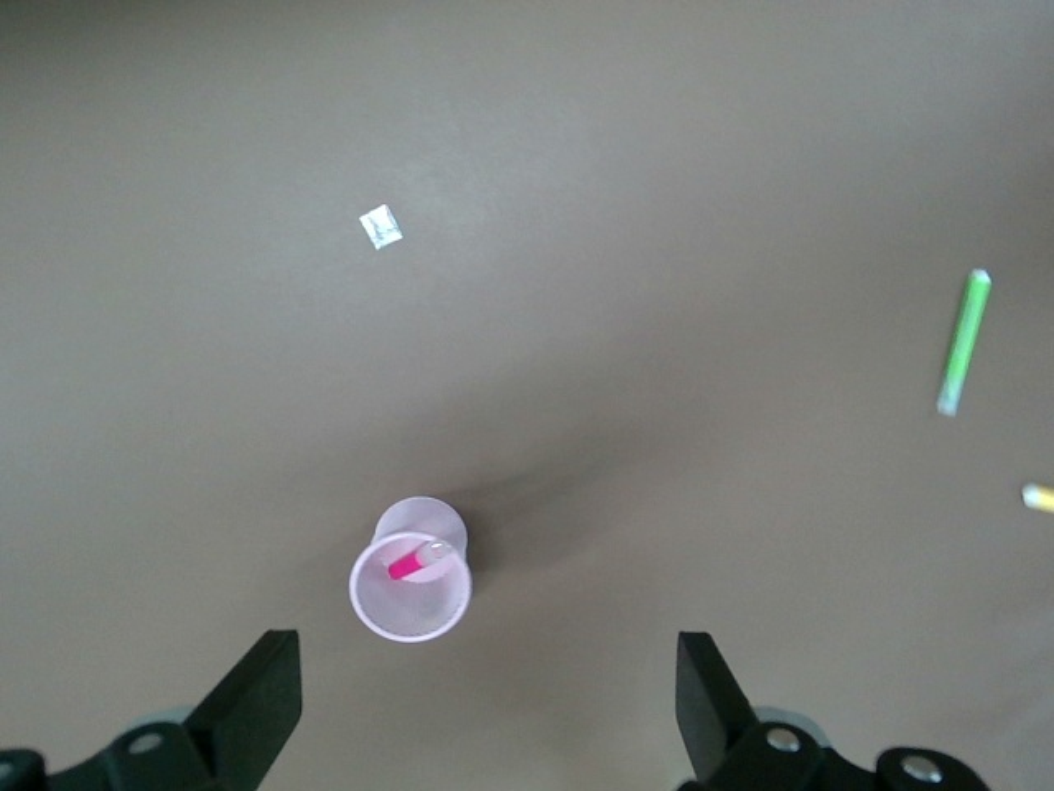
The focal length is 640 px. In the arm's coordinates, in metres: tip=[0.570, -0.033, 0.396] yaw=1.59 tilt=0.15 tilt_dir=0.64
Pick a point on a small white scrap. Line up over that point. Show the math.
Small white scrap: pixel (382, 229)
Spot straight below the gripper: (480, 379)
Error right in the picture ≈ -0.077 m
Error up in the picture ≈ 0.128 m
Picture right, in the arm's axes = (cos(yaw), sin(yaw)) = (cos(1.59), sin(1.59)) = (-0.019, 1.000)
Picture up, in the arm's axes = (-sin(yaw), cos(yaw)) = (-1.000, -0.019)
Move = error right × picture right + error up × picture up = -0.077 × (-0.019, 1.000) + 0.128 × (-1.000, -0.019) = (-0.127, -0.079) m
Target = tip + move = (0.570, -0.033) + (-0.127, -0.079) = (0.443, -0.112) m
Distance to move = √((-0.127)² + (-0.079)²) = 0.150 m
Lined up before moving (within 0.02 m)? 0.150 ≥ 0.02, so no
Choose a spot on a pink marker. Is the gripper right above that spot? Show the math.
Pink marker: pixel (397, 572)
Spot straight below the gripper: (480, 379)
Error right in the picture ≈ -0.079 m
Error up in the picture ≈ -0.165 m
Picture right, in the arm's axes = (cos(yaw), sin(yaw)) = (cos(1.59), sin(1.59)) = (-0.019, 1.000)
Picture up, in the arm's axes = (-sin(yaw), cos(yaw)) = (-1.000, -0.019)
Move = error right × picture right + error up × picture up = -0.079 × (-0.019, 1.000) + (-0.165) × (-1.000, -0.019) = (0.167, -0.076) m
Target = tip + move = (0.570, -0.033) + (0.167, -0.076) = (0.737, -0.109) m
Distance to move = √(0.167² + (-0.076)²) = 0.183 m
Lined up (within 0.02 m)? 0.183 ≥ 0.02, so no
